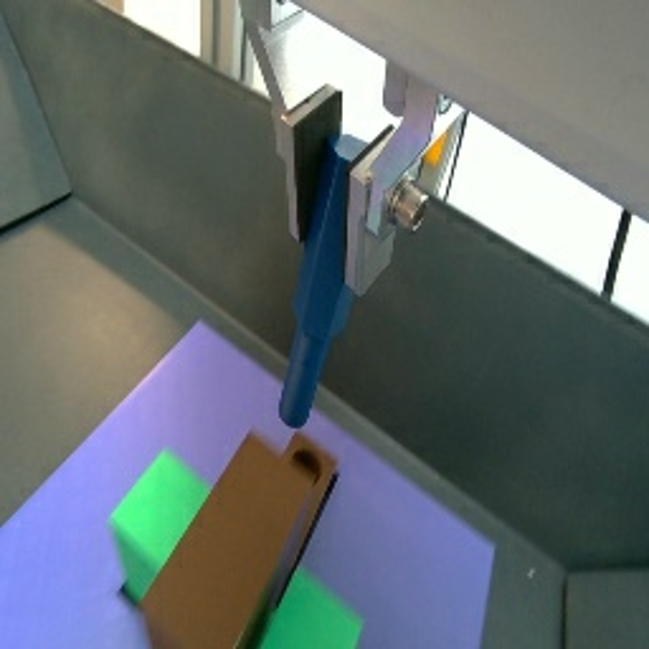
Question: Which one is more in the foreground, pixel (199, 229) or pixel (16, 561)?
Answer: pixel (16, 561)

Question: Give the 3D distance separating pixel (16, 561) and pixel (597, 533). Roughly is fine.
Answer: approx. 362 mm

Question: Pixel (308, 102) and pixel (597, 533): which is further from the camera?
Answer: pixel (597, 533)

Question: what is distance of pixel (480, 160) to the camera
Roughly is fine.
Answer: approx. 359 mm

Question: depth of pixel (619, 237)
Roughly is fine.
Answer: approx. 251 mm

